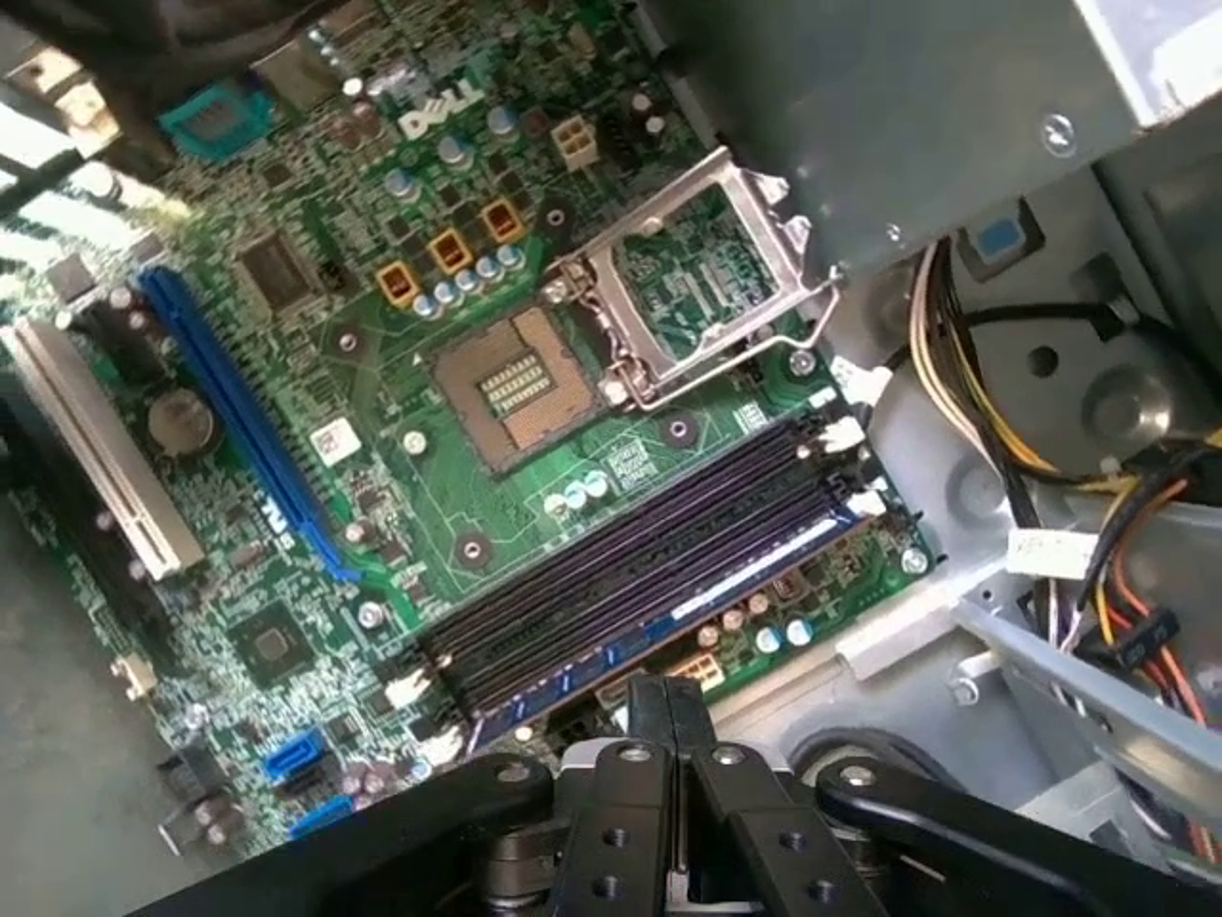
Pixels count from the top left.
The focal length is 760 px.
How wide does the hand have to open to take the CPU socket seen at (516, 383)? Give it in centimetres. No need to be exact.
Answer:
4 centimetres
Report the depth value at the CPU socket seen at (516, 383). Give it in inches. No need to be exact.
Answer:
9 inches
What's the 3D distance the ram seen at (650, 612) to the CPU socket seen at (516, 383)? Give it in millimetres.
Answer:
82 millimetres
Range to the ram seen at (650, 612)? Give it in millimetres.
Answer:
232 millimetres
